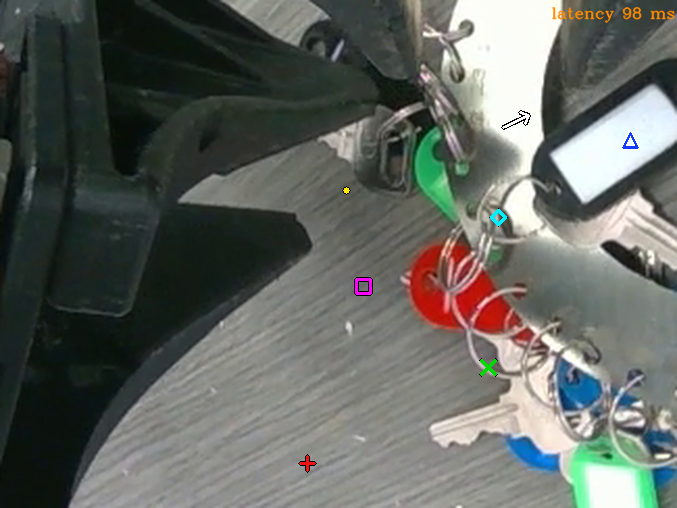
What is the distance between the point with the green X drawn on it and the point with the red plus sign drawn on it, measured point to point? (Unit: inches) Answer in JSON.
{"result_in": 2.9}

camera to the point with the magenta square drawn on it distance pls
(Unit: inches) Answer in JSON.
{"result_in": 10.3}

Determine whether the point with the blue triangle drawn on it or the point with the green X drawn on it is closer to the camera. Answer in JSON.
{"result": "point with the blue triangle drawn on it"}

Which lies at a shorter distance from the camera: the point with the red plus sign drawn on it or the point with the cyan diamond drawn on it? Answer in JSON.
{"result": "point with the cyan diamond drawn on it"}

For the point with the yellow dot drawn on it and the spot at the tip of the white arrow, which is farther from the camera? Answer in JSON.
{"result": "point with the yellow dot drawn on it"}

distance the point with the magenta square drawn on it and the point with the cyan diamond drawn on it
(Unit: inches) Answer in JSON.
{"result_in": 2.3}

